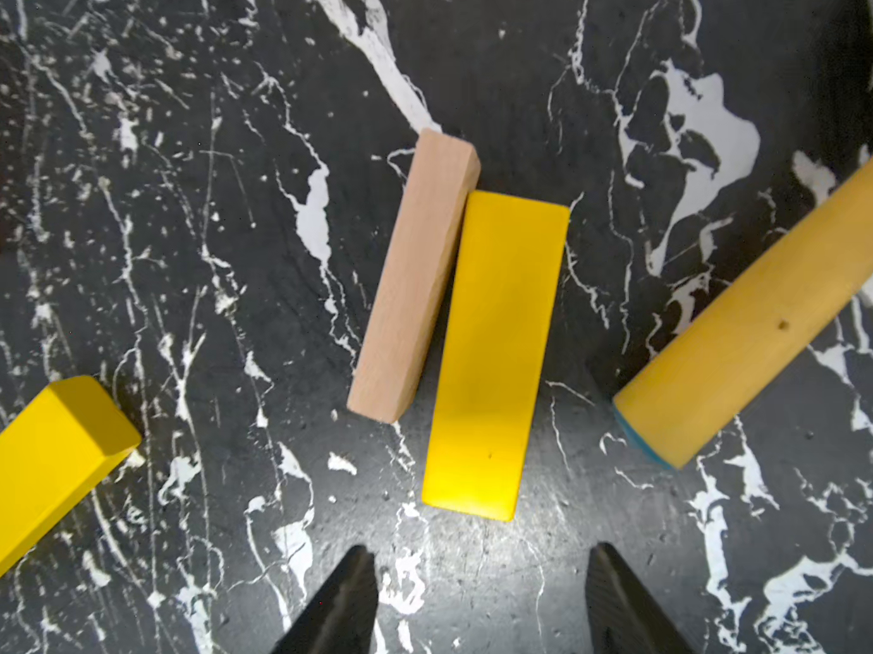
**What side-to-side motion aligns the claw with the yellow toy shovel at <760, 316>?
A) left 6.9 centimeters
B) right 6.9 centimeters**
B

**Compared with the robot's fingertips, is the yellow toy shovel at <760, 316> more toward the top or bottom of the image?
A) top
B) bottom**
A

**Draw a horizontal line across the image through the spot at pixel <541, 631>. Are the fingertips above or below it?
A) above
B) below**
A

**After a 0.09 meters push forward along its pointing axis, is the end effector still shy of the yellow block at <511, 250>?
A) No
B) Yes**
A

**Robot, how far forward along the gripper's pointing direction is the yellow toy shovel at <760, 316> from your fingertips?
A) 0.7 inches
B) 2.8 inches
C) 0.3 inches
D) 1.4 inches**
D

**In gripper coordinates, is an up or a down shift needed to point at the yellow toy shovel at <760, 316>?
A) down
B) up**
B

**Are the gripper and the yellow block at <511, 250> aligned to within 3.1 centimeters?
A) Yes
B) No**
B

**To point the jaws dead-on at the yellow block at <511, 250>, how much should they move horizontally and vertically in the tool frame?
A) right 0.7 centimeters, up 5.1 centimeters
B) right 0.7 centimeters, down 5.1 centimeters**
A

